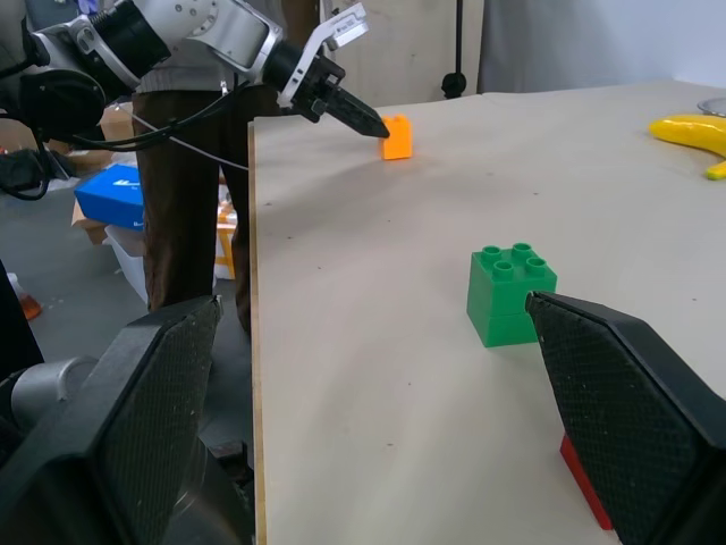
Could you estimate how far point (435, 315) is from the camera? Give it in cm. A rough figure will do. 25 cm
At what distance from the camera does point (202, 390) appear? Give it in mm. 89 mm
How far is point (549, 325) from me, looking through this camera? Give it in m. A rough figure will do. 0.10 m
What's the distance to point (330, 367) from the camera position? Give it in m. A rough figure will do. 0.22 m
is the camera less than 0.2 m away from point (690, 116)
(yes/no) no
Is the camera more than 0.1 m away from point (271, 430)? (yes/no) yes
